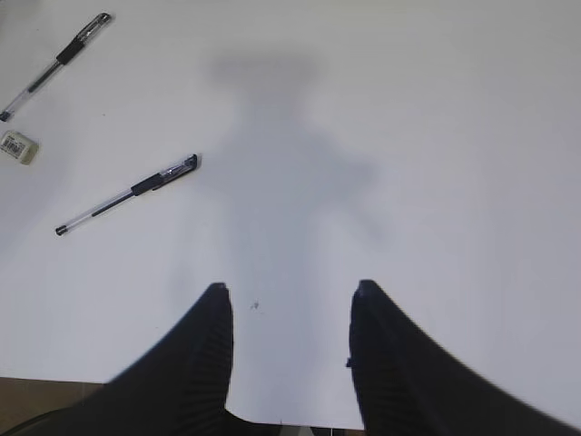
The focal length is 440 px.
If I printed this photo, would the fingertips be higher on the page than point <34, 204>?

no

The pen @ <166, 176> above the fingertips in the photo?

yes

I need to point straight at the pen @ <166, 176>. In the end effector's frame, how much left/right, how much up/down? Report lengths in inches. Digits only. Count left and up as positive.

(4.3, -3.1)

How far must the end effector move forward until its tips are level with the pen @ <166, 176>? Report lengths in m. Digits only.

0.294

